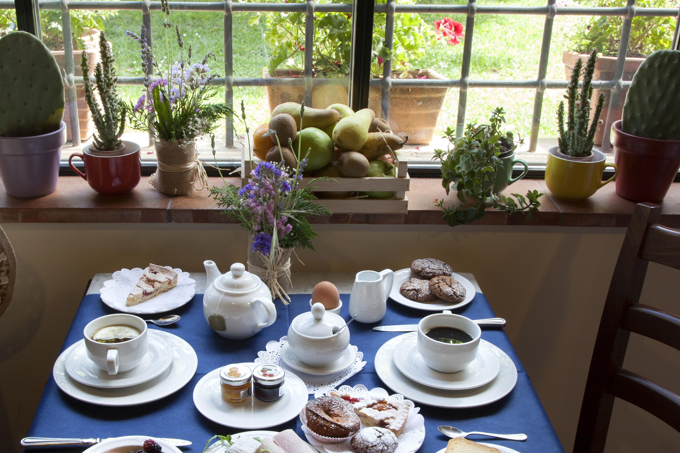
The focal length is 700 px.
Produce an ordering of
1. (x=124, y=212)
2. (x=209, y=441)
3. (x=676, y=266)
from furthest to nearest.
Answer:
(x=124, y=212)
(x=676, y=266)
(x=209, y=441)

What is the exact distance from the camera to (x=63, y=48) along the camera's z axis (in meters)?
1.92

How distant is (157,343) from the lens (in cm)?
141

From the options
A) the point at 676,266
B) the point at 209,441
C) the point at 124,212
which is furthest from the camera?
the point at 124,212

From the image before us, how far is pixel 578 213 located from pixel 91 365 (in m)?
1.28

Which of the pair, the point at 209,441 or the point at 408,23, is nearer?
the point at 209,441

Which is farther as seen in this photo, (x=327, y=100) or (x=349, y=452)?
(x=327, y=100)

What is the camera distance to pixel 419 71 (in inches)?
80.8

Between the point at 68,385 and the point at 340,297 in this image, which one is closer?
the point at 68,385

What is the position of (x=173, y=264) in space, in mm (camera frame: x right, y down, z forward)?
(-458, 105, 1904)

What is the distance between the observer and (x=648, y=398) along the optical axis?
1.51m

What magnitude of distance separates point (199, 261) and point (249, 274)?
478 millimetres

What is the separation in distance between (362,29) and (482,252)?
2.26 feet

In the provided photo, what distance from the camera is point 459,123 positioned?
6.96 ft

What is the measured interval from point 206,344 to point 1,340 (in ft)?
2.64

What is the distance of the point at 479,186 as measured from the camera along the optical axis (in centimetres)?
183

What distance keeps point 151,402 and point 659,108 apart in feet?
4.74

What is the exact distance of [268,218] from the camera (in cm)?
155

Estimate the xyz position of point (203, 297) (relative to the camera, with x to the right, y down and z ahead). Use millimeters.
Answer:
(-297, 154, 1514)

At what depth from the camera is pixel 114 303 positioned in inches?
61.3

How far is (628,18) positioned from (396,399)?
1.38m

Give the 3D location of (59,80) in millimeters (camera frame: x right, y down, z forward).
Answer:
(-707, -370, 1751)

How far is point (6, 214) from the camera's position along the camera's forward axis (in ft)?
5.76
